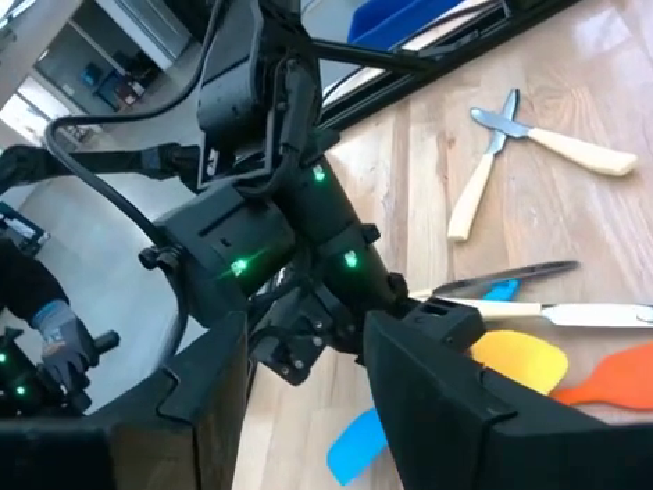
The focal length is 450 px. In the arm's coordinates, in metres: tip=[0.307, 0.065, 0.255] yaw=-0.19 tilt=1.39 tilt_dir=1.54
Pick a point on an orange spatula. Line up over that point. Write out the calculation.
Orange spatula: at (645, 376)
Where the gripper would land: below the picture
Offset right in the picture ≈ 0.079 m
Offset up in the picture ≈ 0.104 m
Picture right, in the arm's axes = (cos(yaw), sin(yaw)) = (cos(-0.19), sin(-0.19)) = (0.982, -0.189)
Picture up, in the arm's axes = (-sin(yaw), cos(yaw)) = (0.189, 0.982)
Move = offset right · picture right + offset up · picture up = 0.079 · (0.982, -0.189) + 0.104 · (0.189, 0.982) = (0.097, 0.087) m
New position = tip + move = (0.307, 0.065) + (0.097, 0.087) = (0.404, 0.152) m
Distance to move = √(0.097² + 0.087²) = 0.130 m
Lined up before the move (within 0.02 m)? 0.130 ≥ 0.02, so no
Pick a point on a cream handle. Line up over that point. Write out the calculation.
Cream handle: at (609, 161)
Where the gripper would land: below the picture
Offset right in the picture ≈ 0.165 m
Offset up in the picture ≈ 0.271 m
Picture right, in the arm's axes = (cos(yaw), sin(yaw)) = (cos(-0.19), sin(-0.19)) = (0.982, -0.189)
Picture up, in the arm's axes = (-sin(yaw), cos(yaw)) = (0.189, 0.982)
Move = offset right · picture right + offset up · picture up = 0.165 · (0.982, -0.189) + 0.271 · (0.189, 0.982) = (0.213, 0.235) m
New position = tip + move = (0.307, 0.065) + (0.213, 0.235) = (0.520, 0.300) m
Distance to move = √(0.213² + 0.235²) = 0.317 m
Lined up before the move (within 0.02 m)? 0.317 ≥ 0.02, so no
